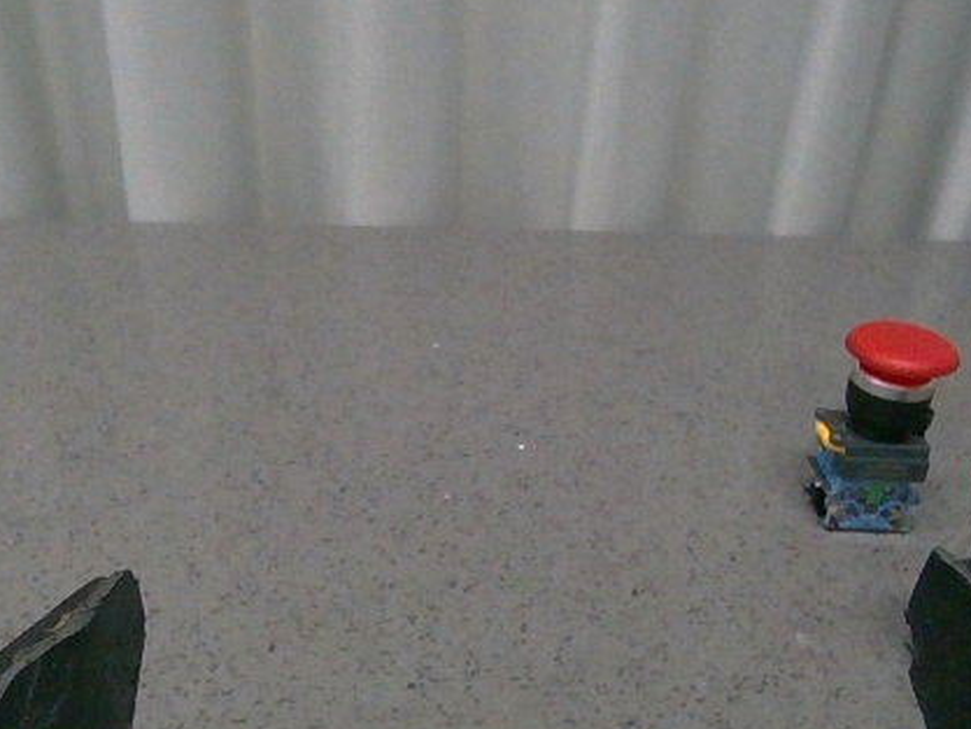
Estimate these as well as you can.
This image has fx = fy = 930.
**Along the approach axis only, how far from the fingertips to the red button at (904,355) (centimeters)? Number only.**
21.5

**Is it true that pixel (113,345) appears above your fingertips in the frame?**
yes

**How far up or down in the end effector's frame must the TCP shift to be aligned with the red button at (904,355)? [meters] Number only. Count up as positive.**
-0.082

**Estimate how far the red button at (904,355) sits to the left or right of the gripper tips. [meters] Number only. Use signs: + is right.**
0.162

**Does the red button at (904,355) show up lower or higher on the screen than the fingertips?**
higher

